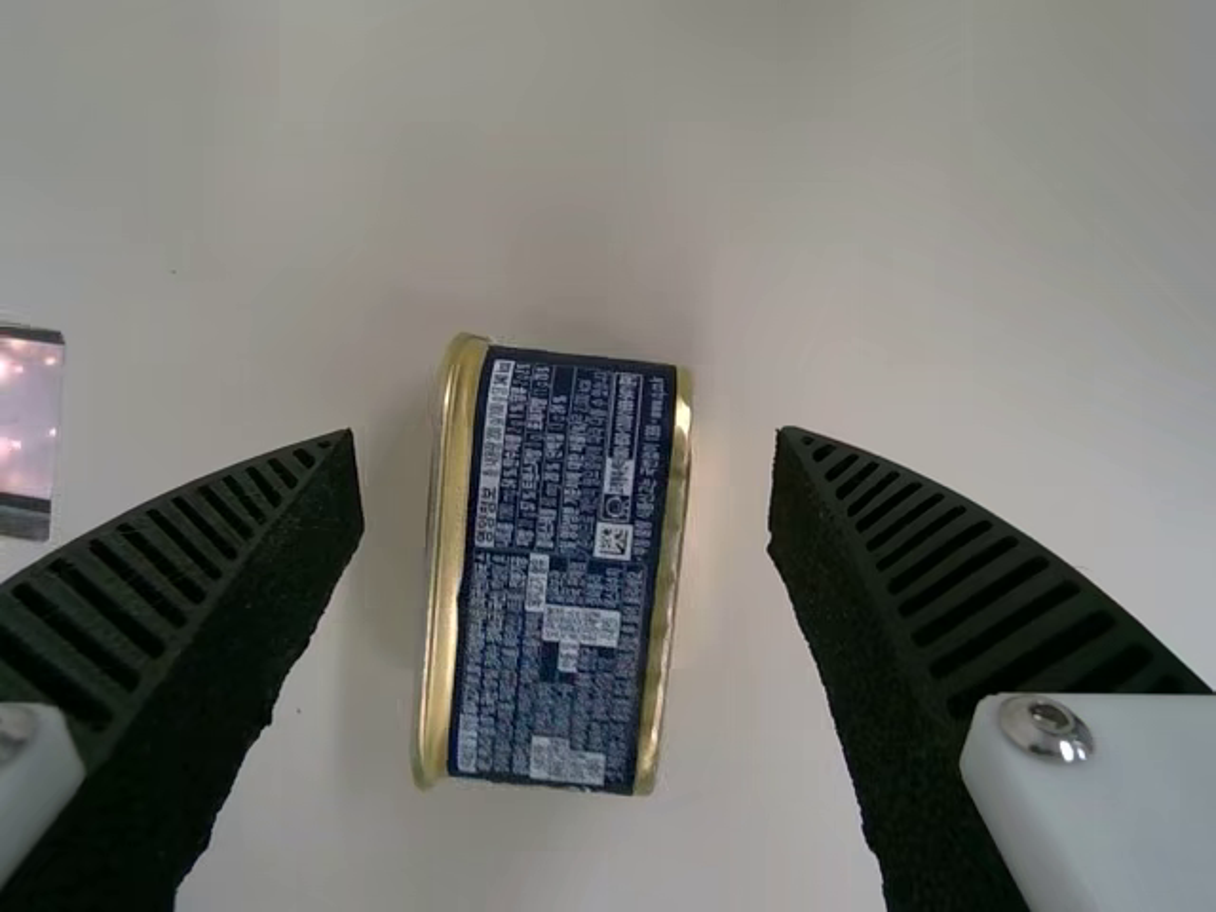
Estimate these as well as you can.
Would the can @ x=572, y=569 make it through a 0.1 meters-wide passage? yes
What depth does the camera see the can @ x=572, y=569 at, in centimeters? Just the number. 14.8
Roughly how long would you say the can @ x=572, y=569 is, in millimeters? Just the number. 89
